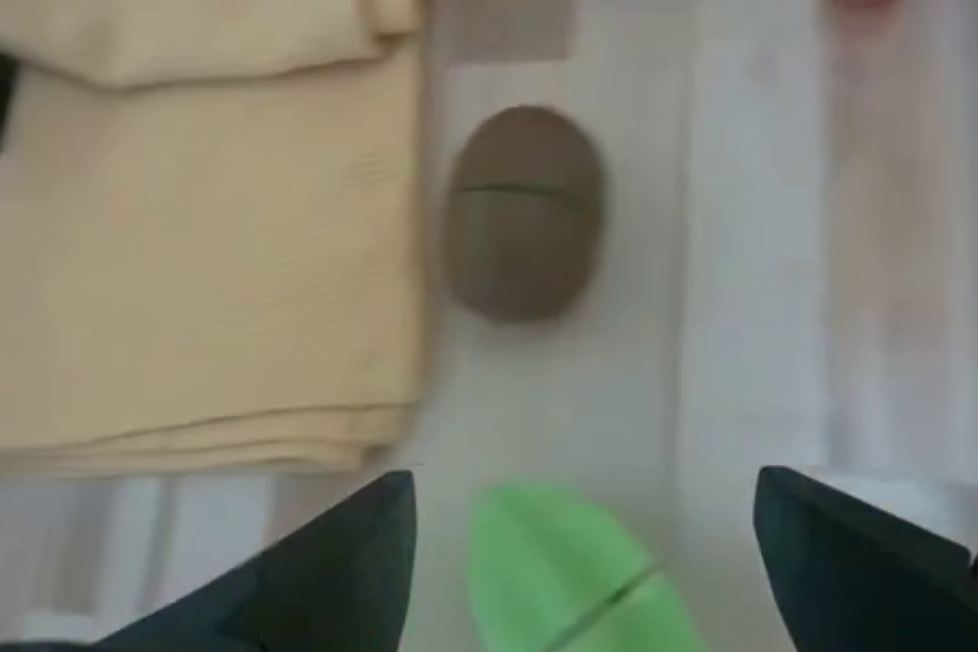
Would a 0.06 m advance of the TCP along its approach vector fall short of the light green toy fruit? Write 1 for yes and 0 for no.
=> 0
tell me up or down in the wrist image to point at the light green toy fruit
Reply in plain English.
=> Camera frame says down.
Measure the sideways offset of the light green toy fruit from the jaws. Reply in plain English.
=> For the light green toy fruit: 0.007 m right.
